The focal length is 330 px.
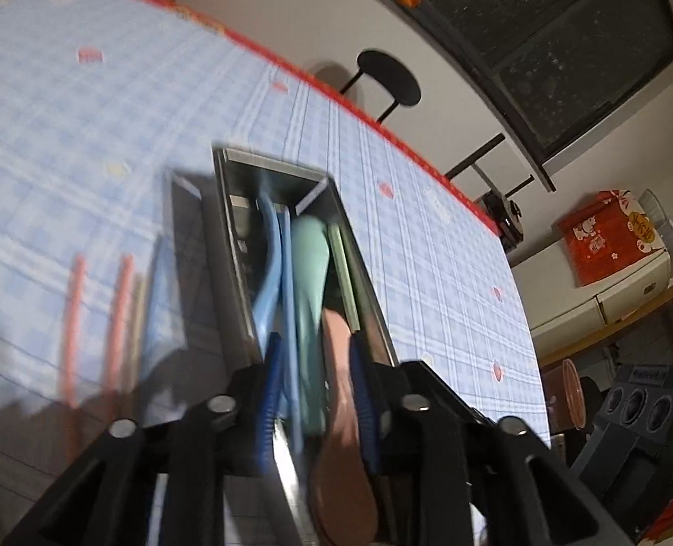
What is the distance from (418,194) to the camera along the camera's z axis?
451 mm

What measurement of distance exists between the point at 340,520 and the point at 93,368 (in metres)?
0.144

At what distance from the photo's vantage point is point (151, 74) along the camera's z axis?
0.712 feet

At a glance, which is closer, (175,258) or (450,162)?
(175,258)

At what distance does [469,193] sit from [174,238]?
64.00 inches

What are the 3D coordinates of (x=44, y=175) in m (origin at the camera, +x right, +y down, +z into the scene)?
(-0.170, -0.057, 0.126)

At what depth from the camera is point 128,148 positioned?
17.5 cm

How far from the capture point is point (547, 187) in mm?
1469

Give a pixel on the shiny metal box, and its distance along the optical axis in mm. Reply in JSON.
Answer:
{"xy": [369, 294], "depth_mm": 203}

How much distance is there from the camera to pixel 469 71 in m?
1.019

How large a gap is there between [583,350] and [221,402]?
7.634 ft

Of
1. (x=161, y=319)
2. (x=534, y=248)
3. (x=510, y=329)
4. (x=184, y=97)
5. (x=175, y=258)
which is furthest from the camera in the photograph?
(x=534, y=248)

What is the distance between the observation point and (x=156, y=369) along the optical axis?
13.6cm

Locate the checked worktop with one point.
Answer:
(25, 147)

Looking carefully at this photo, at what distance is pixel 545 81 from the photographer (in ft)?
3.658

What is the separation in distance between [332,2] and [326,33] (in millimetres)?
121

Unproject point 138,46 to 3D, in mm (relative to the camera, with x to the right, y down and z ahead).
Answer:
(-193, -225, 219)

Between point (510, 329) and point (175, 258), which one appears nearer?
point (175, 258)

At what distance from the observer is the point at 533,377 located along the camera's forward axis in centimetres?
45.6
